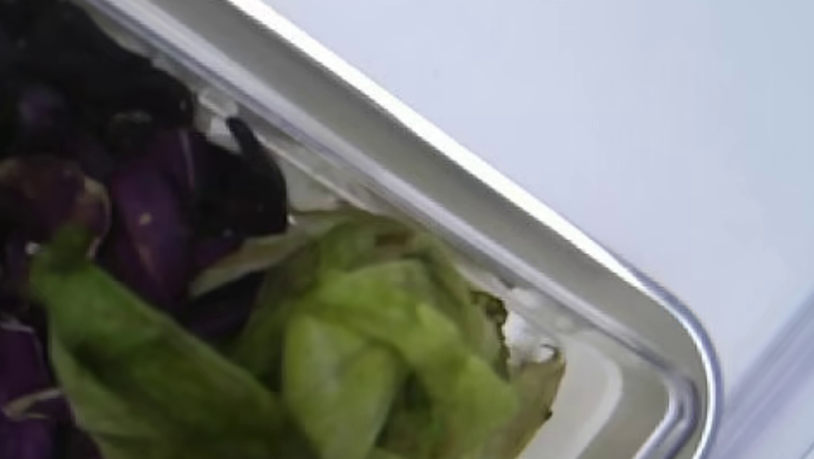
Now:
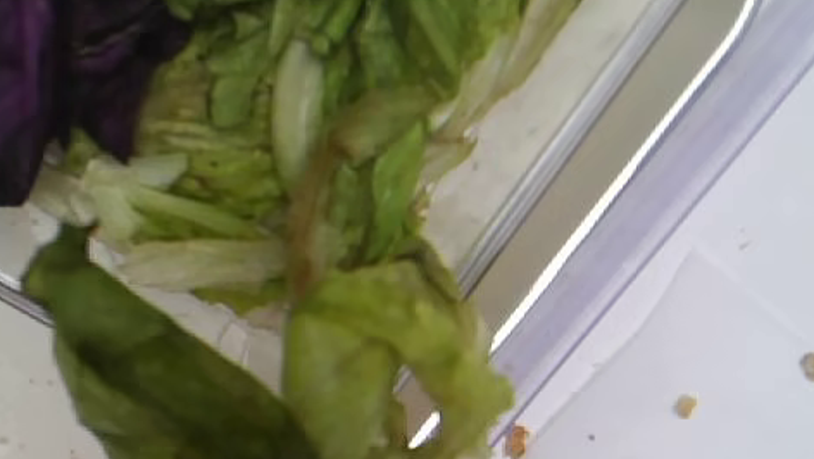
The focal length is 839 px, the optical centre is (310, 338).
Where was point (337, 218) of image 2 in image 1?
out of view
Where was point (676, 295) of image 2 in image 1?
out of view
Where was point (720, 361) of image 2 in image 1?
out of view
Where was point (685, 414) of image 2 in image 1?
out of view
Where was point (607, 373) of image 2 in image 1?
out of view
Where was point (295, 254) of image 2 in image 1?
out of view
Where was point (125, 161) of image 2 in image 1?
out of view
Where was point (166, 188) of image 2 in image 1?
out of view
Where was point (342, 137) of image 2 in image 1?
out of view
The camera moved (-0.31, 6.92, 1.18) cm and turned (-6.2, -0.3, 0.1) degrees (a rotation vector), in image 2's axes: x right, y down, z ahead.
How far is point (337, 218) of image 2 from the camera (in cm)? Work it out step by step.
Match in image 1: out of view, so can't triangulate
Depth by eye ≈ 18.2 cm
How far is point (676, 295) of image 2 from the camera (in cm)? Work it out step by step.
Match in image 1: out of view, so can't triangulate
Depth by eye ≈ 21.7 cm
